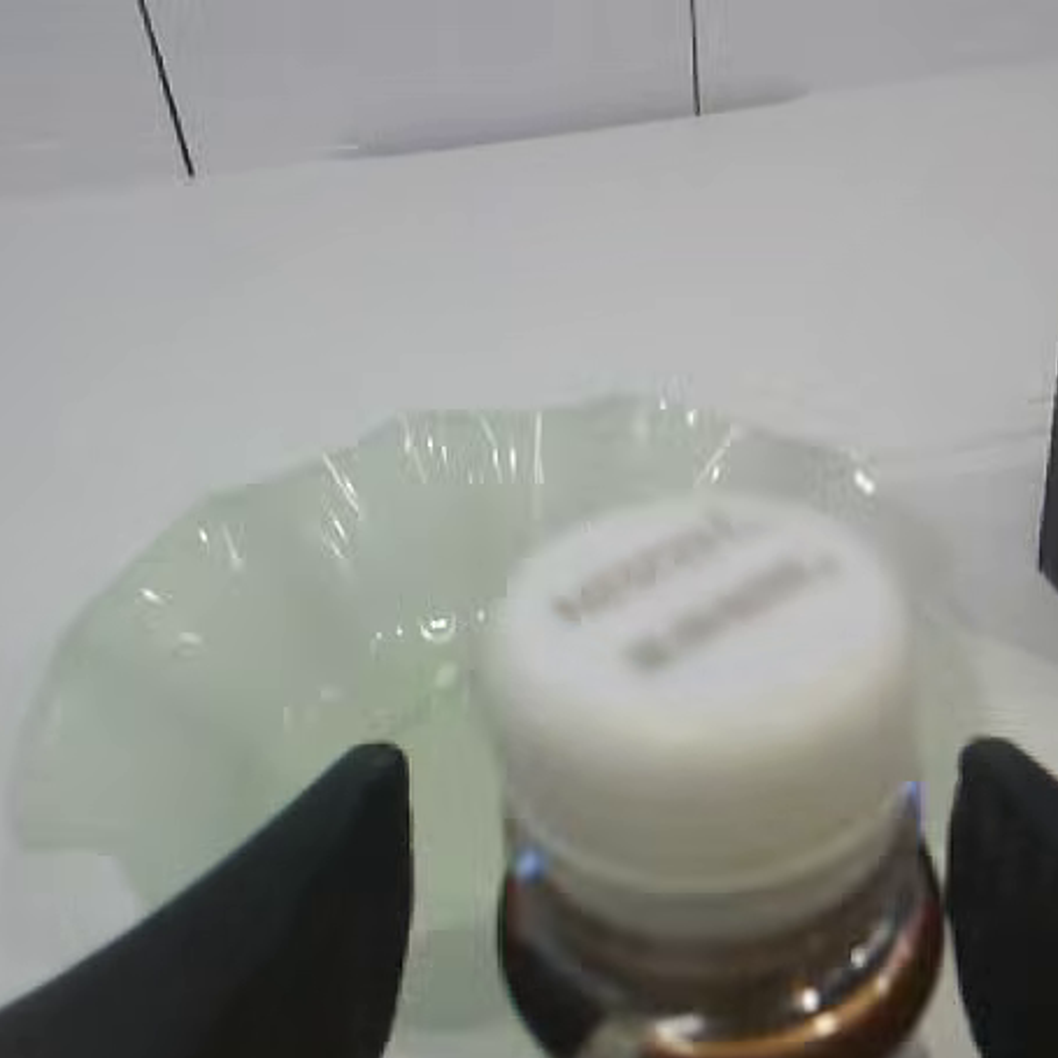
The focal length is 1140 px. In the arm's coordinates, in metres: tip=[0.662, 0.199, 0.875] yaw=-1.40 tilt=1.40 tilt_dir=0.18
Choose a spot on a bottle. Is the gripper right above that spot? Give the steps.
Bottle: pixel (719, 896)
Spot straight below the gripper: below the picture
Error right in the picture ≈ 0.003 m
Error up in the picture ≈ -0.035 m (as if seen from straight overhead; perspective puts the point's pixel above the landing spot)
Picture right, in the arm's axes = (cos(yaw), sin(yaw)) = (cos(-1.40), sin(-1.40)) = (0.170, -0.985)
Picture up, in the arm's axes = (-sin(yaw), cos(yaw)) = (0.985, 0.170)
Move = error right × picture right + error up × picture up = 0.003 × (0.170, -0.985) + (-0.035) × (0.985, 0.170) = (-0.034, -0.009) m
New position = tip + move = (0.662, 0.199) + (-0.034, -0.009) = (0.628, 0.190) m
Length of the move = √((-0.034)² + (-0.009)²) = 0.035 m
Lined up (within 0.02 m)? 0.035 ≥ 0.02, so no
